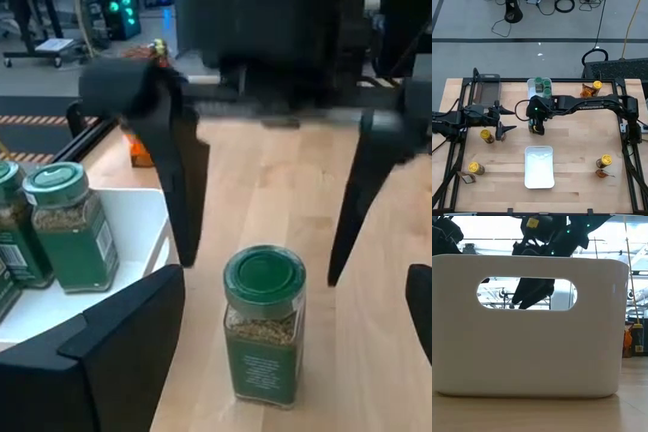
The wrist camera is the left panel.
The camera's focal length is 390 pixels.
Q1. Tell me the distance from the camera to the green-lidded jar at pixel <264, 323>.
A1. 0.207 m

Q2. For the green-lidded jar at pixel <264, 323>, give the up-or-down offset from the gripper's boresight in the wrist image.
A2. 0.067 m down

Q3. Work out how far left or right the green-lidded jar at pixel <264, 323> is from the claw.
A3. 0.007 m left

